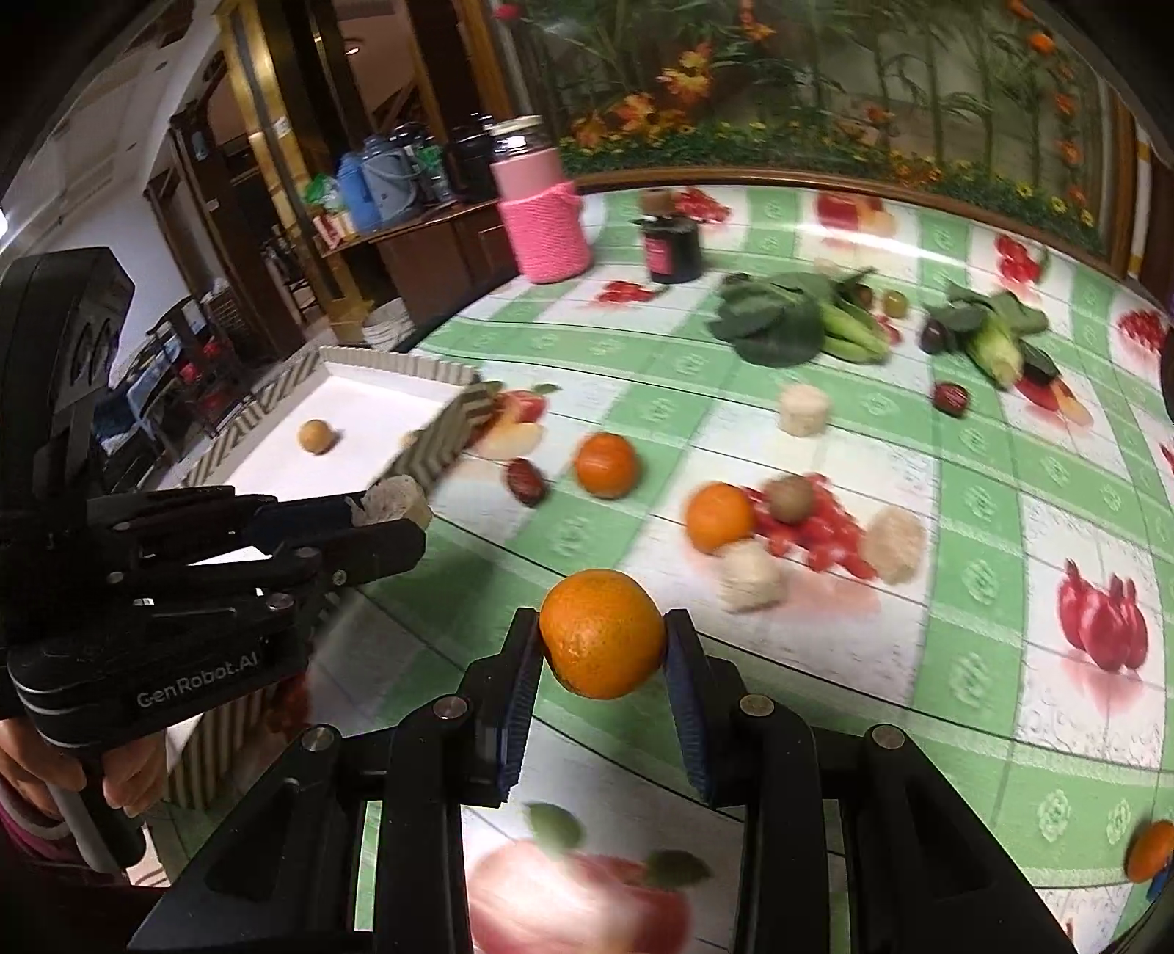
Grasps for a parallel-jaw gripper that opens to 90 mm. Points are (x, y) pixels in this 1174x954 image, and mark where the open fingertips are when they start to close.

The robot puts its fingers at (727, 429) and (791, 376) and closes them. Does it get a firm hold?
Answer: No

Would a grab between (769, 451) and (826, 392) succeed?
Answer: Yes

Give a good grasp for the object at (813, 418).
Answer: [[759, 412], [845, 428]]

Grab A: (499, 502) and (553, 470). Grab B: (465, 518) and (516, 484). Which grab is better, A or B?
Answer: A

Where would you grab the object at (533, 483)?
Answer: [[492, 503], [561, 470]]

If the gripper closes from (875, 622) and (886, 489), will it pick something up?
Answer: Yes

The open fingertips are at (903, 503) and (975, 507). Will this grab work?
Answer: No

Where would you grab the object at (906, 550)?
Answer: [[845, 525], [934, 580]]

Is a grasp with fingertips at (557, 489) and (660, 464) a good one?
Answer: Yes

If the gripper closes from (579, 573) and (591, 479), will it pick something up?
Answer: No

